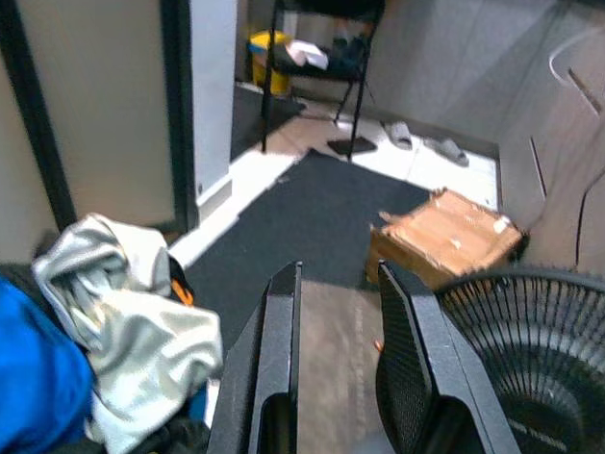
Q1. What's the camera depth reading for point x=353, y=280? Answer in a sentence.
A1. Point x=353, y=280 is at a depth of 1105 mm.

Q2. Camera distance of point x=190, y=92? Answer in a sentence.
A2. Point x=190, y=92 is at a depth of 926 mm.

Q3. Is it point x=168, y=180 or point x=80, y=262 that's closer to the camera? Answer in a sentence.
A3. Of point x=168, y=180 and point x=80, y=262, the shallower in depth is point x=80, y=262.

Q4. Distance, point x=168, y=180 to point x=353, y=280? Answer in a sentence.
A4. The straight-line distance between point x=168, y=180 and point x=353, y=280 is 575 mm.

Q5. What depth would a depth sensor at the camera report for point x=28, y=117? Answer in a sentence.
A5. The distance between the lens and point x=28, y=117 is 736 mm.

Q6. Which one's nearer, point x=88, y=424 or point x=397, y=222? Answer in a sentence.
A6. When point x=88, y=424 and point x=397, y=222 are compared by distance to the camera, the closer is point x=88, y=424.

